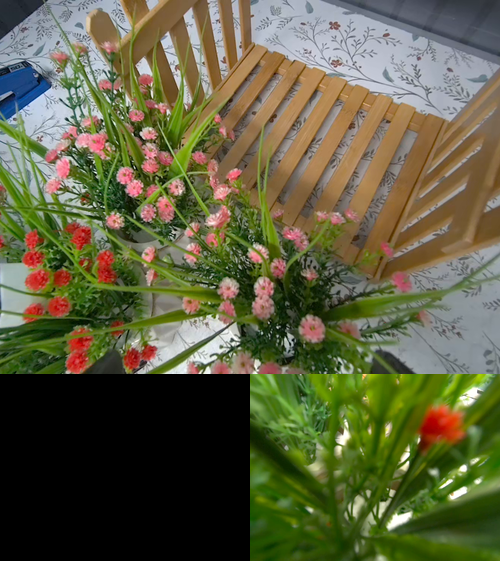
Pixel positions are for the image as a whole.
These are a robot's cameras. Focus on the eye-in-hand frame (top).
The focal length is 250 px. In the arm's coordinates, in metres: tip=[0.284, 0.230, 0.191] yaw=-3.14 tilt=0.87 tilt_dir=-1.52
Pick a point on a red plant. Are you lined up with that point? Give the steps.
Red plant: at (63, 274)
Where the gripper would land if lowered vertically: (256, 362)
Error right in the image ≈ -0.117 m
Error up in the image ≈ 0.042 m
Image right, in the arm's axes = (cos(yaw), sin(yaw)) = (cos(-3.14), sin(-3.14)) = (-1.000, -0.002)
Image up, in the arm's axes = (-sin(yaw), cos(yaw)) = (0.002, -1.000)
Move = error right × image right + error up × image up = -0.117 × (-1.000, -0.002) + 0.042 × (0.002, -1.000) = (0.117, -0.042) m
Target = tip + move = (0.284, 0.230) + (0.117, -0.042) = (0.401, 0.188) m
Length of the move = √(0.117² + (-0.042)²) = 0.124 m
Lined up (within 0.02 m)? 0.124 ≥ 0.02, so no
